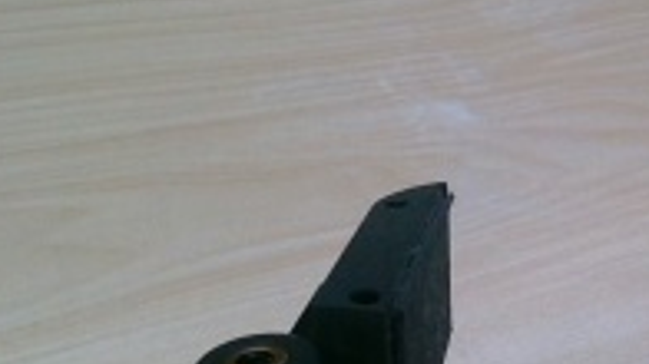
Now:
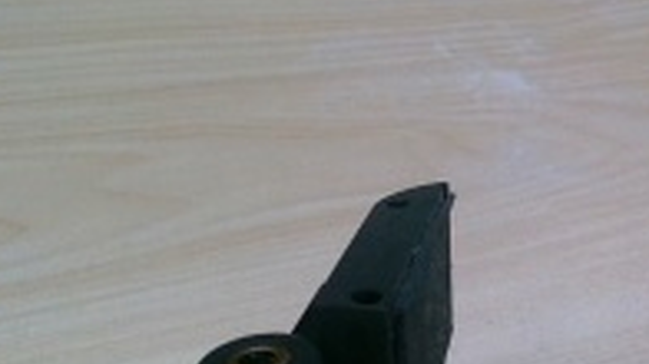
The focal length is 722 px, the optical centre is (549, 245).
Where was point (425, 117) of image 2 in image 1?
[368, 153]
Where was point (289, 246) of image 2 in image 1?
[234, 291]
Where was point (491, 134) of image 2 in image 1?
[434, 166]
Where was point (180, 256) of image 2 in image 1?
[125, 307]
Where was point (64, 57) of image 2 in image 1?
[9, 114]
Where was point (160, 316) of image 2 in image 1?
out of view
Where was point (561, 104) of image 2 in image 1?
[504, 132]
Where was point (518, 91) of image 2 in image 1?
[461, 121]
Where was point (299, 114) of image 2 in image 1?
[243, 157]
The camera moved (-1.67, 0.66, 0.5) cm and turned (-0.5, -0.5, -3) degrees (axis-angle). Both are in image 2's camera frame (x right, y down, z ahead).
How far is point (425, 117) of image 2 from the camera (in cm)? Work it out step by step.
In image 1: (368, 153)
Lens distortion: small
Without the rotation = (368, 153) rotated by (0.5, 0.5, 3) degrees = (380, 138)
Shift in x = 380 − 425 = -45 px
Pixels from centre = 380 − 549 = -169 px
Depth = (focal length × move right − pixels from centre × move ahead) ÷ shift = (722 × (-1.67) − (-169) × 0.5) ÷ (-45) = (-1205.74 − (-84.5)) ÷ (-45) = -1121.24 ÷ (-45) = 24.9 cm
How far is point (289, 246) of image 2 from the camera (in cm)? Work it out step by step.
In image 1: (234, 291)
Lens distortion: small
Without the rotation = (234, 291) rotated by (0.5, 0.5, 3) degrees = (240, 268)
Shift in x = 240 − 289 = -49 px
Pixels from centre = 240 − 549 = -309 px
Depth = (focal length × move right − pixels from centre × move ahead) ÷ shift = (722 × (-1.67) − (-309) × 0.5) ÷ (-49) = (-1205.74 − (-154.5)) ÷ (-49) = -1051.24 ÷ (-49) = 21.5 cm
